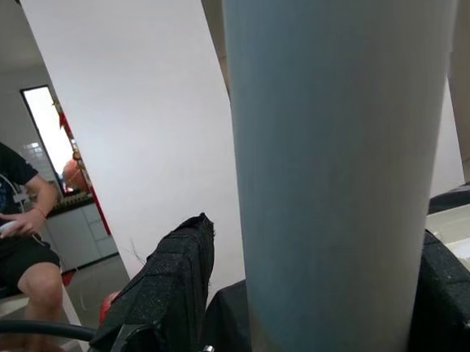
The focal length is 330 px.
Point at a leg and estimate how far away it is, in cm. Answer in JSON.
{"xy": [334, 204], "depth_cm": 5.4}
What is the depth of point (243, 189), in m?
0.066
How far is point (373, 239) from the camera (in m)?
0.056
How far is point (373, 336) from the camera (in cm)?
6.3
